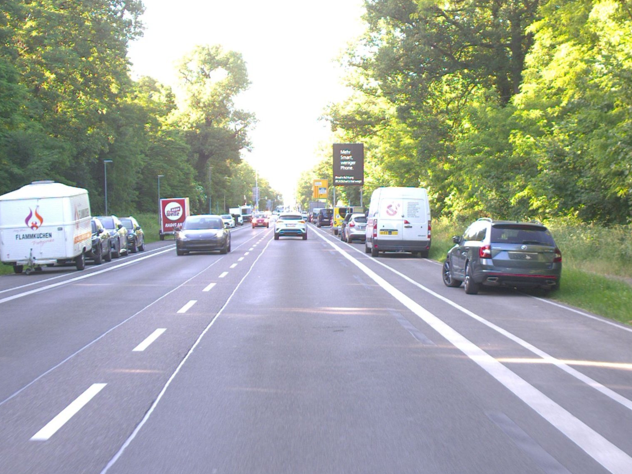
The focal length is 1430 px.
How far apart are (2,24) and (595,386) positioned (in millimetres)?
64574

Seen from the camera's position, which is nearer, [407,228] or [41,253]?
[41,253]

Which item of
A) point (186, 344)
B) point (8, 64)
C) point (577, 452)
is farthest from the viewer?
point (8, 64)

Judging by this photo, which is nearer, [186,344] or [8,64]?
[186,344]

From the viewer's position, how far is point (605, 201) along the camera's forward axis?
160 ft

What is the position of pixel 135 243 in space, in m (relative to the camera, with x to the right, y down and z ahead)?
(-6.62, 0.25, 52.55)

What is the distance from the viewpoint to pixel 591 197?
160ft

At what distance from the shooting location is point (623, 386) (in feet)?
41.8

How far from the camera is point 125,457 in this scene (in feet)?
28.7

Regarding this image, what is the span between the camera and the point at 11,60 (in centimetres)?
7211

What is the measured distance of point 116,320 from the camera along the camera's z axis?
1991cm

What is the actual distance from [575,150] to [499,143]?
13.1m

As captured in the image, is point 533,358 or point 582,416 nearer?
point 582,416

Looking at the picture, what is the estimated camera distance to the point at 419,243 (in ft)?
161

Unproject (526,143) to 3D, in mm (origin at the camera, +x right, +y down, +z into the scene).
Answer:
(9872, -4343, 67211)

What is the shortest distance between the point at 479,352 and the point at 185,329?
4.27m

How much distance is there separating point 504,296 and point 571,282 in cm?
164

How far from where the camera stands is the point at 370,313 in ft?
69.9

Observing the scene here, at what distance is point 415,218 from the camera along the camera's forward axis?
161ft

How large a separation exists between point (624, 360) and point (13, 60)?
6084cm

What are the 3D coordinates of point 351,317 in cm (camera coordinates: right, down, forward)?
(50, 113, 2029)

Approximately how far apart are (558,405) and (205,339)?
6.25 m

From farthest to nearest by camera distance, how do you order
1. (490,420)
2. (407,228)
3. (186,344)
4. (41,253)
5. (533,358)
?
1. (407,228)
2. (41,253)
3. (186,344)
4. (533,358)
5. (490,420)
